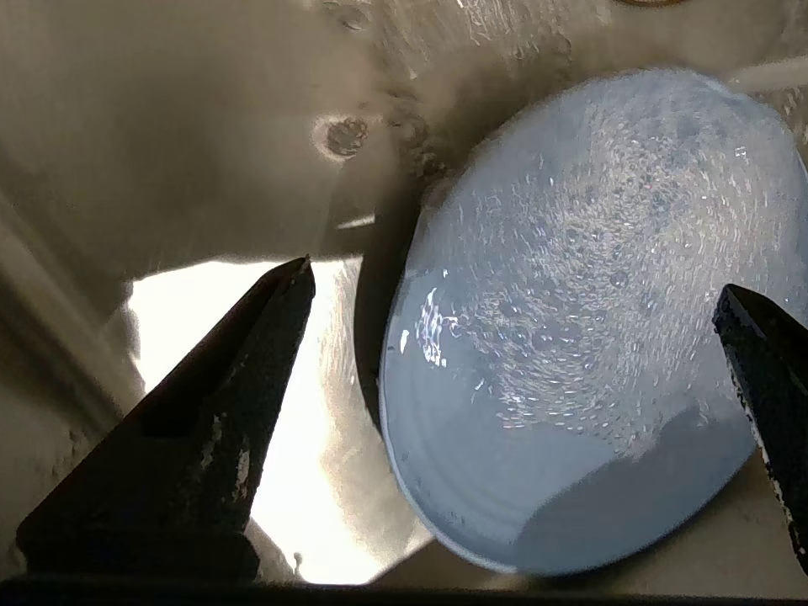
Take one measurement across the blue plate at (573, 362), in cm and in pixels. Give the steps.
True size ≈ 19.3 cm
Opposite edges: (483, 565), (701, 75)
Apparent size = √((701 - 483)² + (565 - 75)²) = 536 px
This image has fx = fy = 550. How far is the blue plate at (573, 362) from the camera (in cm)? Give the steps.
Depth = focal length × true size / apparent size = 550 × 19.3 / 536 = 19.8 cm
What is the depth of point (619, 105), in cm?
17.7
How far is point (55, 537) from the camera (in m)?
0.061
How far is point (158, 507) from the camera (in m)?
0.064
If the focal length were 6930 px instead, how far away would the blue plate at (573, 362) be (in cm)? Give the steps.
Depth = focal length × true size / apparent size = 6930 × 19.3 / 536 = 249.5 cm
